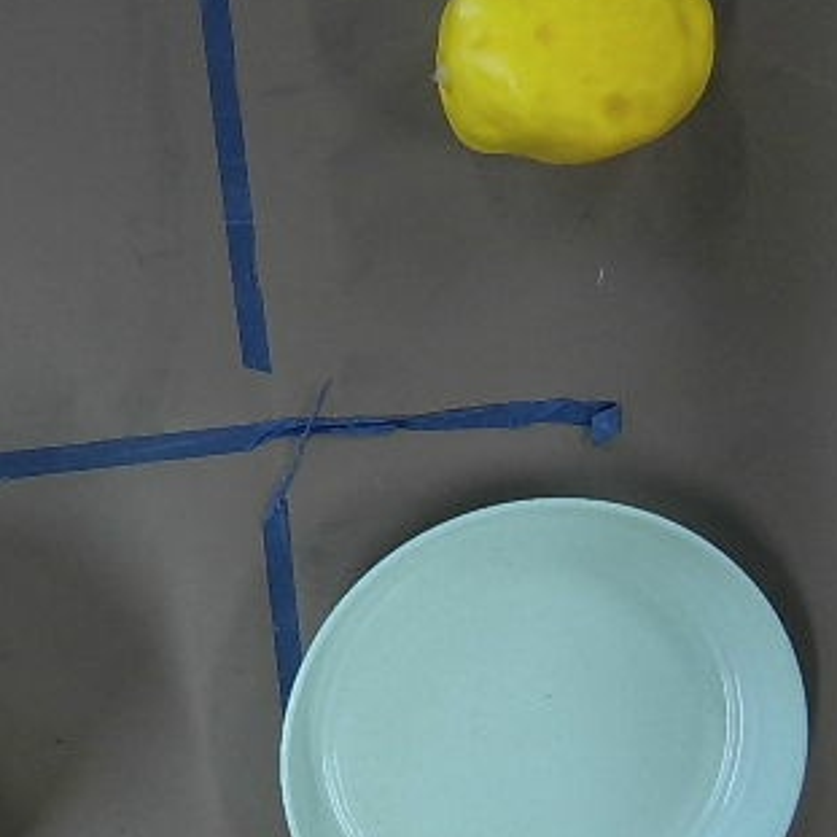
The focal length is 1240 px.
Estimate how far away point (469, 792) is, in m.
0.486
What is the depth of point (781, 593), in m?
0.485
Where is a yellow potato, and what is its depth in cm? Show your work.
Location: (574, 55)
Endpoints: (437, 34), (710, 81)
Apparent size = sqrt((710 - 437)**2 + (81 - 34)**2) = 277 px
True size ~ 9.0 cm
Depth = focal length * true size / apparent size = 1240 * 9.0 / 277 = 40.3 cm
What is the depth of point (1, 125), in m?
0.434
